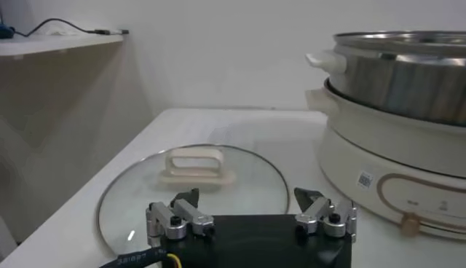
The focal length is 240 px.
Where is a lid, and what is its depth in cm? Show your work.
Location: (227, 181)
Edge pixels: (97, 214), (276, 168)
Size in pixels = √((276 - 97)² + (214 - 168)²) = 185 px
Physical size ≈ 28.7 cm
Depth = focal length × physical size / size in pixels = 240 × 28.7 / 185 = 37.2 cm
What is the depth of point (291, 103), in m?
0.696
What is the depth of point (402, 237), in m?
0.295
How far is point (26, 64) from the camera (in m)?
0.701
